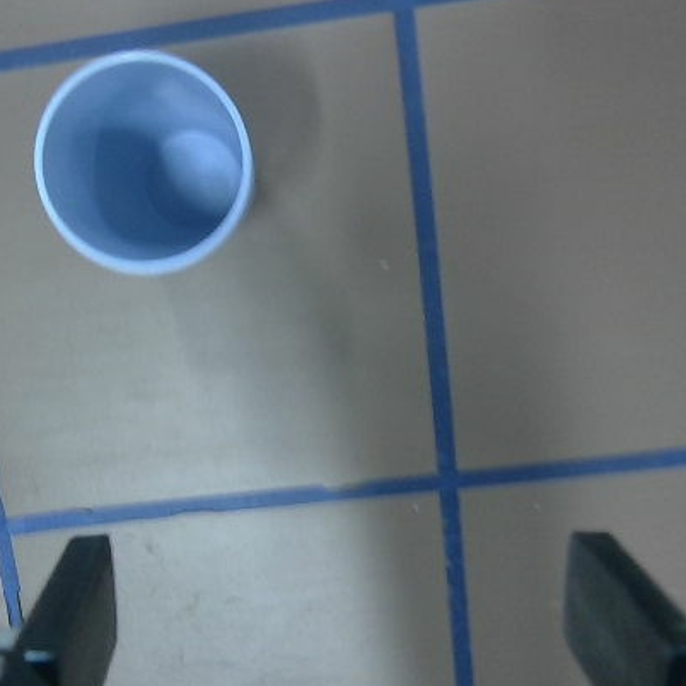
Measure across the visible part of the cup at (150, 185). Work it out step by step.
Physical size ≈ 8.3 cm
Opposite edges: (107, 57), (179, 271)
Apparent size = √((179 - 107)² + (271 - 57)²) = 226 px
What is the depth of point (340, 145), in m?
0.386
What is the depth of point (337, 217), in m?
0.392
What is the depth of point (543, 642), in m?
0.424
